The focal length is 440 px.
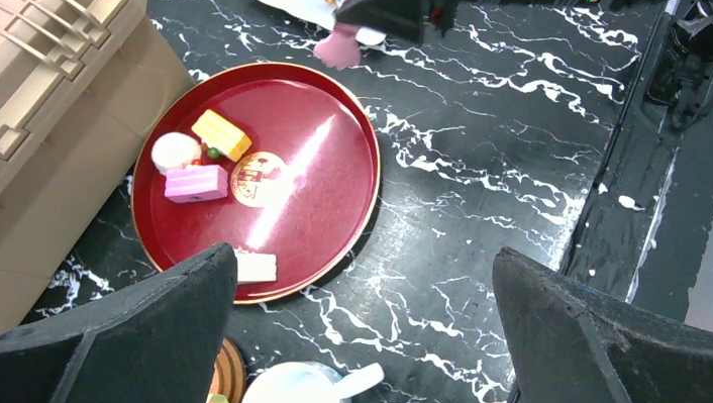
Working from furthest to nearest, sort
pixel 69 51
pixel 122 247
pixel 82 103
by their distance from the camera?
pixel 122 247
pixel 82 103
pixel 69 51

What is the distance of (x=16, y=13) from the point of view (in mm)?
379

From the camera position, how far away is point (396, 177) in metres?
0.515

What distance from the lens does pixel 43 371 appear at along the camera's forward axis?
0.063 m

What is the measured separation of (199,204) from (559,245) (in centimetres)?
41.9

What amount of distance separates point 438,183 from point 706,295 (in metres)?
0.294

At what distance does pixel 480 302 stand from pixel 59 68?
0.462 meters

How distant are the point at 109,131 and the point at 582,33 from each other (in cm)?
58.2

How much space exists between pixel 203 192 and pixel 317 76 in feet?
0.650

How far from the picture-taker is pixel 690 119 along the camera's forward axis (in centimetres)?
48.1

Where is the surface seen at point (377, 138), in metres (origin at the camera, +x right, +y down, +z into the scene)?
(0.026, -0.076, 0.534)

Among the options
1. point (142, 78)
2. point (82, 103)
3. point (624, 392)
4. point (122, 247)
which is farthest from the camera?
point (122, 247)

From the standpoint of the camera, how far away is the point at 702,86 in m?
0.481

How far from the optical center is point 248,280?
0.475 m

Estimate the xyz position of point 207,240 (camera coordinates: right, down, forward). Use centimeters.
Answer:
(-17.5, 4.6, 52.0)

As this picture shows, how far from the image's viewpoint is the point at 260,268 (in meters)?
0.484

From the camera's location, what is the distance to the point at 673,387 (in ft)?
0.195

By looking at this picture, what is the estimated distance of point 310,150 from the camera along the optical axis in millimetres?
538

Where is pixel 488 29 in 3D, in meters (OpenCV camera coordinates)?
(0.172, -0.223, 0.560)

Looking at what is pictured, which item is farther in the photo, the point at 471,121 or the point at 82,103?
the point at 471,121

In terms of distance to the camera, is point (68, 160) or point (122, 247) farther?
point (122, 247)

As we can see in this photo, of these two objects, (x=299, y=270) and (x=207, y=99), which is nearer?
(x=299, y=270)

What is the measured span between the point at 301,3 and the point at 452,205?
1.129 feet
